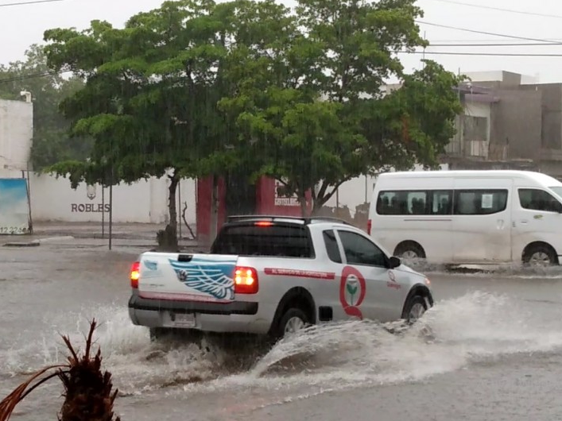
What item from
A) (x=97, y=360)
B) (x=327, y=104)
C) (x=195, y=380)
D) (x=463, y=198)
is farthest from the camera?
(x=327, y=104)

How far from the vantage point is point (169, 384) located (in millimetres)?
9190

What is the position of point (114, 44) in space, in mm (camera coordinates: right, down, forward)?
(-4773, -4762, 28636)

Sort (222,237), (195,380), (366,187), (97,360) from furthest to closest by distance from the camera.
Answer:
(366,187), (222,237), (195,380), (97,360)

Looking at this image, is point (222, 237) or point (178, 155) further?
point (178, 155)

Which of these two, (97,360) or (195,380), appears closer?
(97,360)

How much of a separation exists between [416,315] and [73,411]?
9.15m

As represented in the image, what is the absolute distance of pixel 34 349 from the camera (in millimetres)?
11396

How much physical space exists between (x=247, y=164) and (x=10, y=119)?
100 feet

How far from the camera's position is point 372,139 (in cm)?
2829

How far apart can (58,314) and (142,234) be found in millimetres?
23725

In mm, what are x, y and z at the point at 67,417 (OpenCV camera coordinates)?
(-735, 715, 3448)

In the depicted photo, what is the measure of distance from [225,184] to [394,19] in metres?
8.10

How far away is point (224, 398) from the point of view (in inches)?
340

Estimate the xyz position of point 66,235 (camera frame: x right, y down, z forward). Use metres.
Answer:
(-7.88, 0.92, 36.65)

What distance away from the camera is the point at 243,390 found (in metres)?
8.98

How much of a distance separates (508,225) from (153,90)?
1105 cm

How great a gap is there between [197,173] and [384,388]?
19.0 metres

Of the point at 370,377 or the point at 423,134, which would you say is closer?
the point at 370,377

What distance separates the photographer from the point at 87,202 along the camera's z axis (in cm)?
4944

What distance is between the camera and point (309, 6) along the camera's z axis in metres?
28.8

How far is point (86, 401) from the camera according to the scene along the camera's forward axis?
3.45 metres

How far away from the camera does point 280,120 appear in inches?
1044
